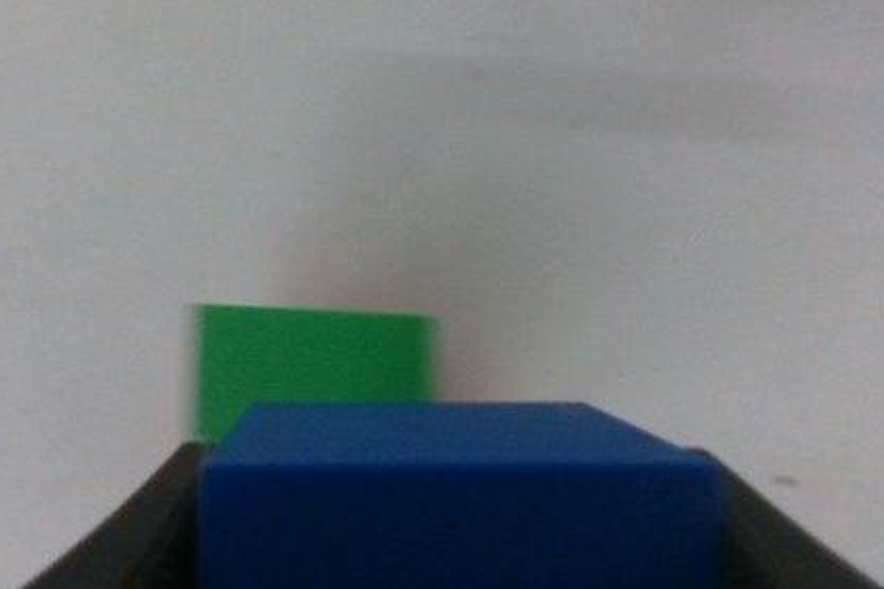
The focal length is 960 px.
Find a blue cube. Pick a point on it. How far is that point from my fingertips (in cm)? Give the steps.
Where the fingertips would meet: pixel (435, 524), depth ≈ 11.9 cm
Blue cube: pixel (420, 526), depth ≈ 11.0 cm
Forward = object depth − fingertip depth = 11.0 − 11.9 = -0.9 cm
Right of the fingertips ≈ -0.2 cm
Down from the fingertips ≈ -0.2 cm
Total distance = √(forward² + right² + down²) = √((-0.9)² + (-0.2)² + (-0.2)²) = 0.9 cm
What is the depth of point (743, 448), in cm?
30.1
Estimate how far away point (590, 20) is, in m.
0.329
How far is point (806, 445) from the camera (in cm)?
30.1
